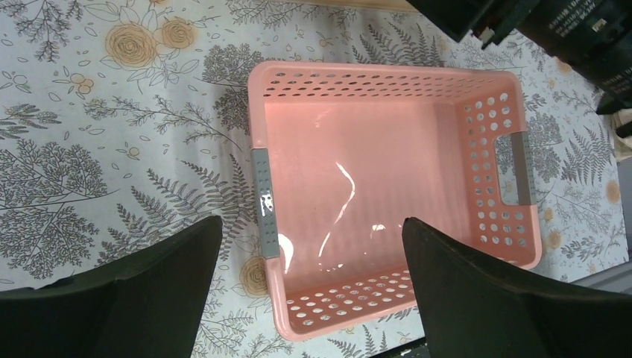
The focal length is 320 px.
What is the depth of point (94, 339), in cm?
6.4
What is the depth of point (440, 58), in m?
0.412
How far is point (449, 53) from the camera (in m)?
0.419
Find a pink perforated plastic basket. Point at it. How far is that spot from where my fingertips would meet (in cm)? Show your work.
Where the fingertips would meet: at (313, 222), depth ≈ 14.9 cm
Pink perforated plastic basket: at (375, 134), depth ≈ 36.5 cm
Ahead = object depth - fingertip depth = 36.5 - 14.9 = 21.6 cm
Right of the fingertips ≈ 6.8 cm
Down from the fingertips ≈ -7.3 cm
Total distance = √(ahead² + right² + down²) = √(21.6² + 6.8² + (-7.3)²) = 23.8 cm
